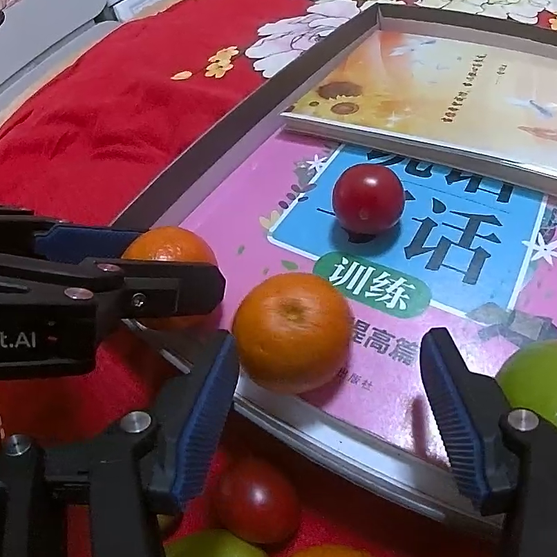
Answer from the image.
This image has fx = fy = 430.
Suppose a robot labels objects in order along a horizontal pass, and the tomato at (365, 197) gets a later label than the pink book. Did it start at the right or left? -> right
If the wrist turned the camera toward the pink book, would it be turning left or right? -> right
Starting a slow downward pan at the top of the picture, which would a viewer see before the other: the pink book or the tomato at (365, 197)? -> the tomato
